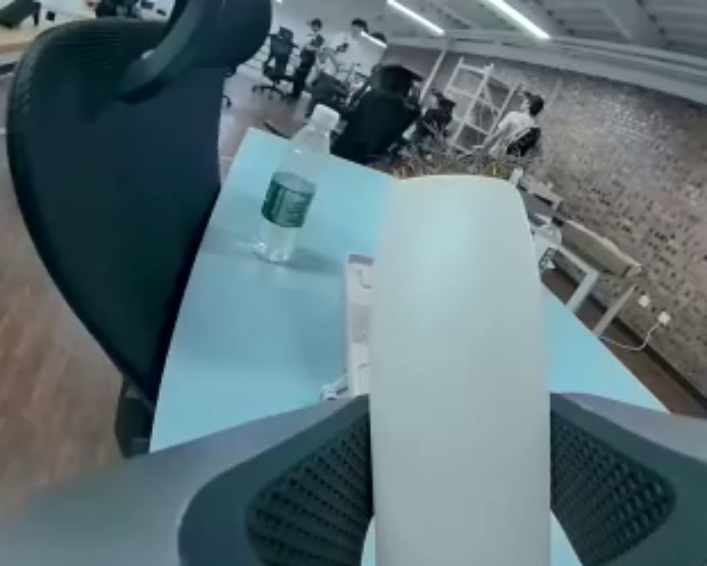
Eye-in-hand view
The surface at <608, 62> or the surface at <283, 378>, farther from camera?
The surface at <608, 62>
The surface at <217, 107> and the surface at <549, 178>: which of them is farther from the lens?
The surface at <549, 178>
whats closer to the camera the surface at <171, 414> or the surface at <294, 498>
The surface at <294, 498>
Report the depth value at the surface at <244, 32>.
About 40.9 cm
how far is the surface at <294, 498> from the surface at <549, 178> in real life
About 500.9 cm
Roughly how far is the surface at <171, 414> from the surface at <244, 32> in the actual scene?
About 45.3 cm
